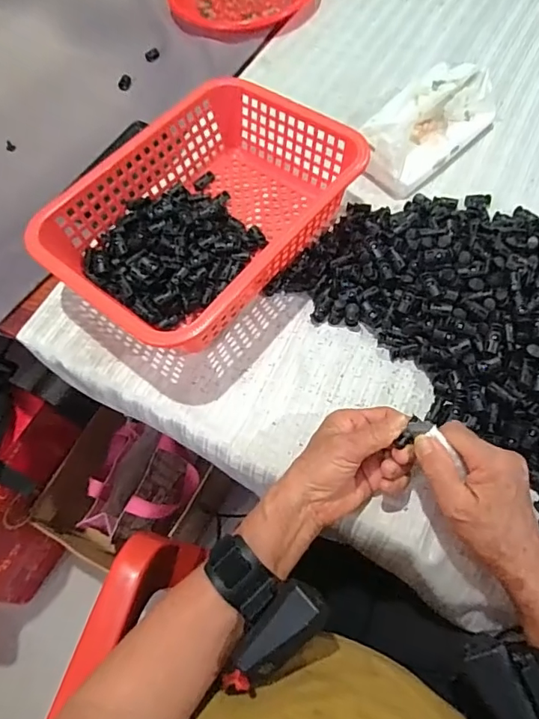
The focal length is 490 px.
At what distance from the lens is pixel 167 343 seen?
0.414 m

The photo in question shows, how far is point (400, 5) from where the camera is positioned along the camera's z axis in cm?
69.7

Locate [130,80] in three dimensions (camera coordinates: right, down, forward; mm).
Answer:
(-187, -378, 674)

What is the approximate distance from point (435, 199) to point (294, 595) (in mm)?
420

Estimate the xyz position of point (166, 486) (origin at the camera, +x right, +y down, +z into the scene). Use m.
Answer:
(-0.174, 0.215, 0.843)

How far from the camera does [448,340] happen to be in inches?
16.88

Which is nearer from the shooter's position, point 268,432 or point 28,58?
point 268,432

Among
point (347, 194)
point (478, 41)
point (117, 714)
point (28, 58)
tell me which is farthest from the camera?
point (28, 58)

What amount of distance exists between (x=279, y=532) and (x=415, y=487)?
0.123m

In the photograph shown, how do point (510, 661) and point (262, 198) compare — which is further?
point (262, 198)

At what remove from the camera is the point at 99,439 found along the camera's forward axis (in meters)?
0.835

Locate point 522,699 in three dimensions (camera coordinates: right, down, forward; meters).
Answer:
(0.169, 0.226, 0.320)

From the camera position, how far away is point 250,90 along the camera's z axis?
1.745ft

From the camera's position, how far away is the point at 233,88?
534 mm

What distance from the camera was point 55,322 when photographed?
51.2 centimetres

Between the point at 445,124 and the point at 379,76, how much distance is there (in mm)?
154

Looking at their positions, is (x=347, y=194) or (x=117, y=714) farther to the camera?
(x=347, y=194)

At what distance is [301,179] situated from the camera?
555 millimetres

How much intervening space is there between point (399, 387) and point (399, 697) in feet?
0.782

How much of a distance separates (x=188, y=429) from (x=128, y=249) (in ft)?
0.648

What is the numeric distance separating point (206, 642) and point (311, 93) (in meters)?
0.619

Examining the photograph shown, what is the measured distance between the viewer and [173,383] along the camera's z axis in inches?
18.52

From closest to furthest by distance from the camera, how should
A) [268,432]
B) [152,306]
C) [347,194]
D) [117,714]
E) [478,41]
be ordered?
[117,714]
[268,432]
[152,306]
[347,194]
[478,41]
